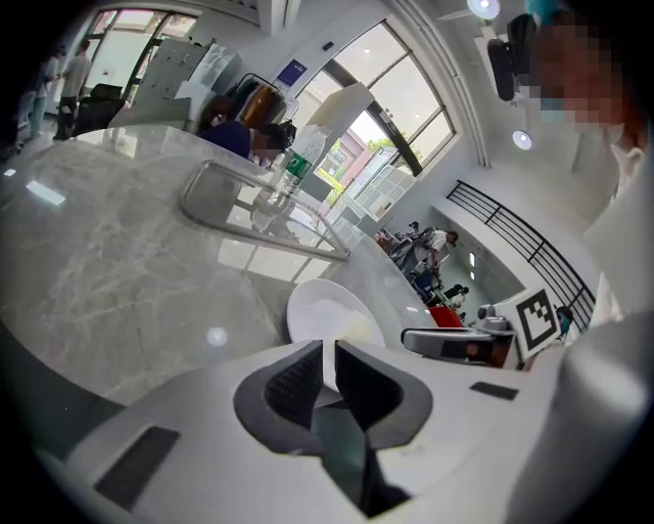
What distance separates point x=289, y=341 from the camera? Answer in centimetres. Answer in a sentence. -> Measured from the camera, point x=289, y=341 is 13.4 cm away.
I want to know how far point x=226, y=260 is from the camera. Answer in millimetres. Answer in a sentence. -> The z-distance from the camera to point x=226, y=260 is 150 mm.
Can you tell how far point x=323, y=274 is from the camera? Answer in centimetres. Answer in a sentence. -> Point x=323, y=274 appears at a camera distance of 26.0 cm.
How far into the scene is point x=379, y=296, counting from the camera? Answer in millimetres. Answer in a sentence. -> In this image, the depth of point x=379, y=296 is roughly 354 mm.
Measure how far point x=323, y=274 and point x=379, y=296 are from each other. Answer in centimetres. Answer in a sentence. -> Going straight from point x=323, y=274 to point x=379, y=296 covers 17.3 cm.
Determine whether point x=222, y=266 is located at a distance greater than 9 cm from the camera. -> yes
